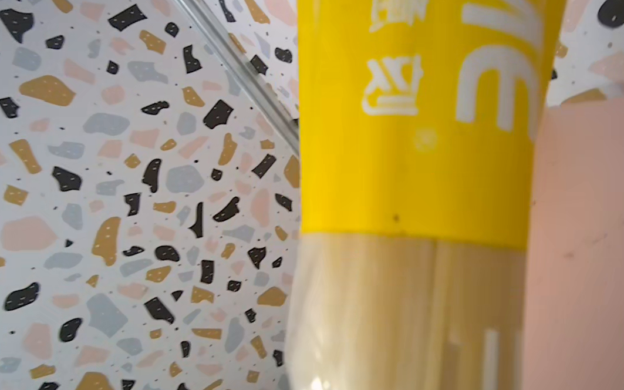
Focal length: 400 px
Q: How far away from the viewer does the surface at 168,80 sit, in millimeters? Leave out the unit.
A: 755
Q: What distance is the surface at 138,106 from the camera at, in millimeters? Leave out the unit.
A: 742
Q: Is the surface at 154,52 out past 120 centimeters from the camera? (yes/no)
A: no
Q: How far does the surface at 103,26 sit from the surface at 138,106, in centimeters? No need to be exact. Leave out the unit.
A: 12
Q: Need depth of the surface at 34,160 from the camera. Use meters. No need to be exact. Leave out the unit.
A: 0.69
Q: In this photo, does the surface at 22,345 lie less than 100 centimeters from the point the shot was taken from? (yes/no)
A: yes
